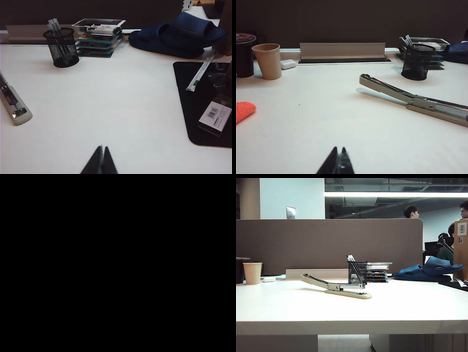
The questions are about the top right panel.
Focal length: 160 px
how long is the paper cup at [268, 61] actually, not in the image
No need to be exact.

112 millimeters

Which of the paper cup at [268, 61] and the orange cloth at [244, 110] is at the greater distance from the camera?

the paper cup

